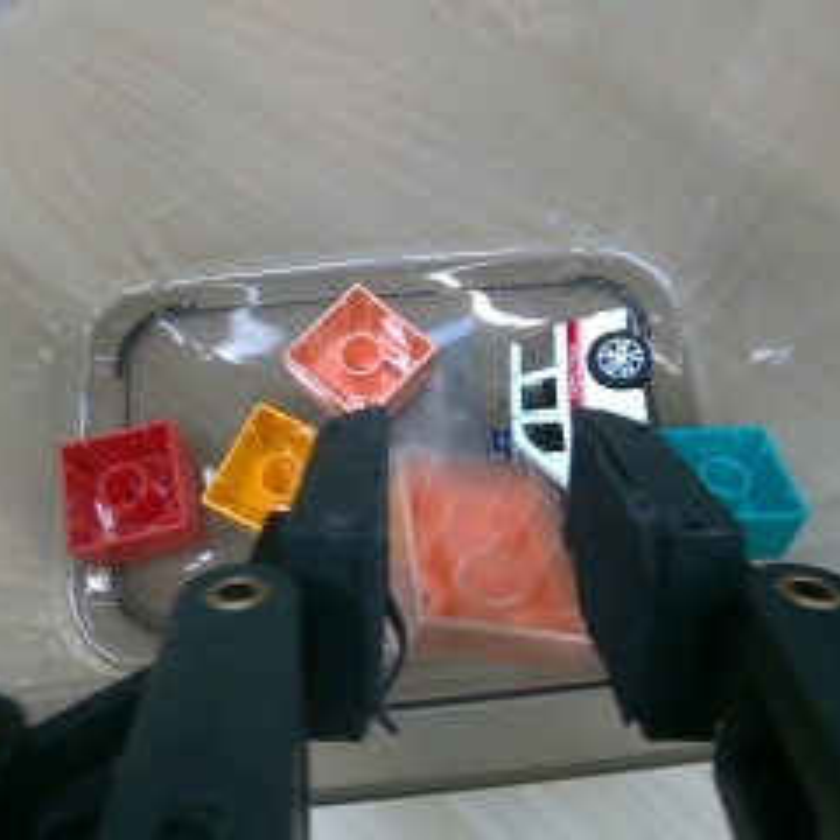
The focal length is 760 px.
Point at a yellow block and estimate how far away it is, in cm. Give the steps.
Location: (260, 463)
Endpoints: (232, 520), (294, 418)
Span in pixels = √((294 − 232)² + (520 − 418)²) = 119 px
Real span ≈ 3.2 cm
Distance = focal length × real span / span in pixels = 760 × 3.2 / 119 = 20.4 cm
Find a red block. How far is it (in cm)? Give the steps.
Location: (131, 491)
Endpoints: (112, 432), (144, 558)
Span in pixels = √((144 − 112)² + (558 − 432)²) = 130 px
Real span ≈ 3.5 cm
Distance = focal length × real span / span in pixels = 760 × 3.5 / 130 = 20.5 cm
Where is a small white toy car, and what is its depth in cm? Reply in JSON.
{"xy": [575, 376], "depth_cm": 20.2}
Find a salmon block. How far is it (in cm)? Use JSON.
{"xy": [362, 351], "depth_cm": 22.2}
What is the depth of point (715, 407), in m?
0.242
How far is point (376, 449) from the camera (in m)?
0.093
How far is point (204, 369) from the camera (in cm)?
24.3
